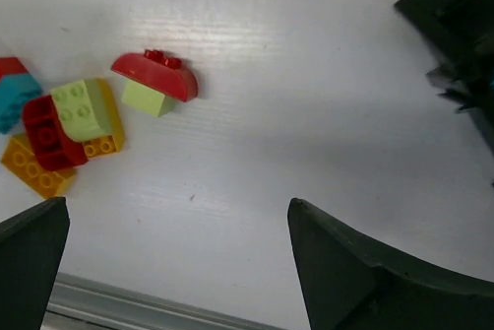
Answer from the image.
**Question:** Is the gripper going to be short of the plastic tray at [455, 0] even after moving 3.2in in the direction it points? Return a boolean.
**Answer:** True

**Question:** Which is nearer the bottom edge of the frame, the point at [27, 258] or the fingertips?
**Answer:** The point at [27, 258] is nearer the bottom of the frame than the fingertips.

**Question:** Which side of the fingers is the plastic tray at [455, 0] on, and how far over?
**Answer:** Something like 5.9in right.

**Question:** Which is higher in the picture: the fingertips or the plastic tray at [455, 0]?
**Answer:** The plastic tray at [455, 0] is higher in the picture.

